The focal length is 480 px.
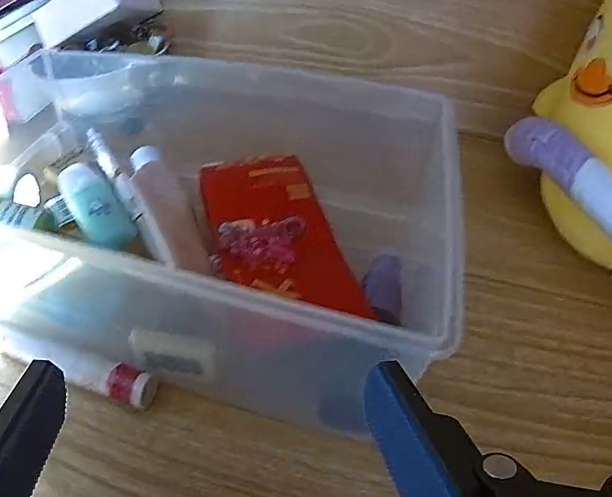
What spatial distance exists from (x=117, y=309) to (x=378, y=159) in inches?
6.70

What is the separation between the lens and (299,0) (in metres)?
0.324

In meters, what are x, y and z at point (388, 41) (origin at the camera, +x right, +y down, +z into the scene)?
(0.066, -0.151, 0.331)

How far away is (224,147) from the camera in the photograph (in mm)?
286

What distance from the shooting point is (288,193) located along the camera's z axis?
23.9cm

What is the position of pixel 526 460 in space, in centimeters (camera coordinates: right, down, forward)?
(9.7, 8.7, 17.5)

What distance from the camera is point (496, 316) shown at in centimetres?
23.0

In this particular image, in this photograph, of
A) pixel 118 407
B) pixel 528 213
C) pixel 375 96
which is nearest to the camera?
pixel 118 407

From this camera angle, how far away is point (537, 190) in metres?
0.315

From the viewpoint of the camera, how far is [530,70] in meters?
0.317

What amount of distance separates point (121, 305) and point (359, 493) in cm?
11.1

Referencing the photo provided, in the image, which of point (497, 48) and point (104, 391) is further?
point (497, 48)

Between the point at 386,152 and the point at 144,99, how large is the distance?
0.489 ft

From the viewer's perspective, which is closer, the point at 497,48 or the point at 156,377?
the point at 156,377

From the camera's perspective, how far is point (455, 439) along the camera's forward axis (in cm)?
8.4

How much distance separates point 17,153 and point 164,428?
20.5 cm

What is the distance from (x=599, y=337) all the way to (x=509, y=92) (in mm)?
196

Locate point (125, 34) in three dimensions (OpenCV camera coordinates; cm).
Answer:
(-12.9, -16.2, 31.6)

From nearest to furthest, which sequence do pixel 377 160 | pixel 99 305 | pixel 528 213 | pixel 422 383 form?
pixel 99 305 < pixel 422 383 < pixel 377 160 < pixel 528 213

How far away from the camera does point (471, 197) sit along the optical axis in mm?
303

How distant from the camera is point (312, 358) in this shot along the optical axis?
14.5 centimetres

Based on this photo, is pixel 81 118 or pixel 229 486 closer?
pixel 229 486

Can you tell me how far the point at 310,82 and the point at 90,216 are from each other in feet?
0.443
